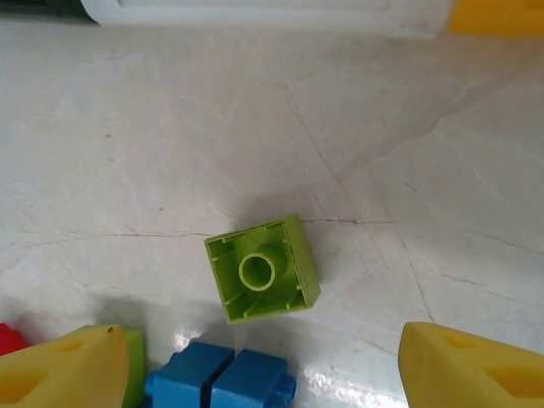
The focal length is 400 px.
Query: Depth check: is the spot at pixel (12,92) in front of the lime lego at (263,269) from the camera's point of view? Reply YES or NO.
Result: NO.
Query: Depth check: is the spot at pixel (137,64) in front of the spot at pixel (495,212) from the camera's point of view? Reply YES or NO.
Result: NO.
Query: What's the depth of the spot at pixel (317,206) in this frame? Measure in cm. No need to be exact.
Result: About 15 centimetres.
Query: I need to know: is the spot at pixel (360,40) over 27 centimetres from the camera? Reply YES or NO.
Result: NO.
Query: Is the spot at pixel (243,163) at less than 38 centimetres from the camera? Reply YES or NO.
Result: YES.
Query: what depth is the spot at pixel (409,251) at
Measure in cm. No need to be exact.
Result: About 15 centimetres.
